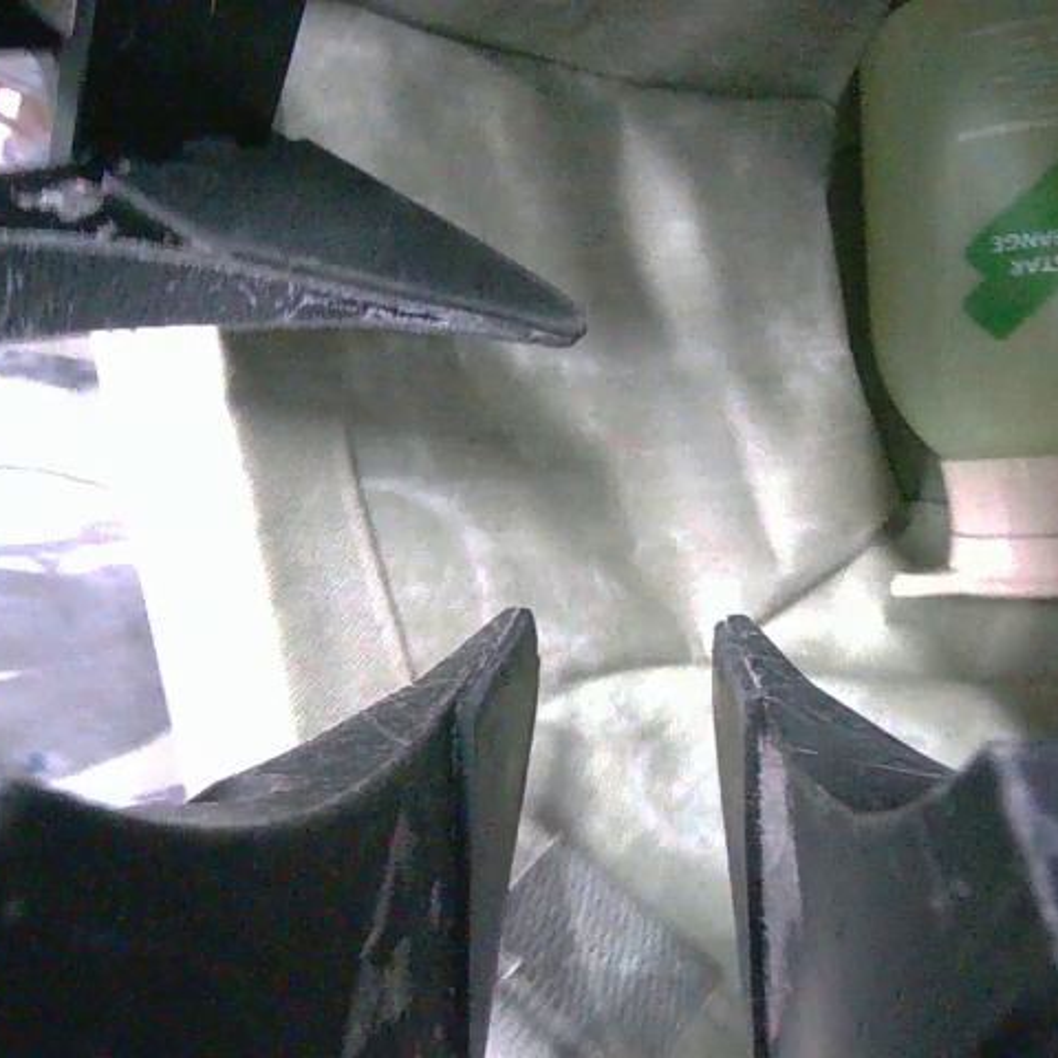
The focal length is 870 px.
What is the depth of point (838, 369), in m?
0.268
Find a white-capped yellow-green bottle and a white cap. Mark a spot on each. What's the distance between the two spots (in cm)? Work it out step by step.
White-capped yellow-green bottle: at (1010, 111), depth ~ 24.2 cm
White cap: at (1021, 512), depth ~ 26.5 cm
Gap in the image plane ~ 11.3 cm
Depth gap = 26.5 - 24.2 = 2.3 cm
Distance = sqrt(gap in the image plane**2 + depth gap**2) = sqrt(11.3**2 + 2.3**2) = 11.5 cm
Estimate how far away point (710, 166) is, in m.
0.247
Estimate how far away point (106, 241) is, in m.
0.125
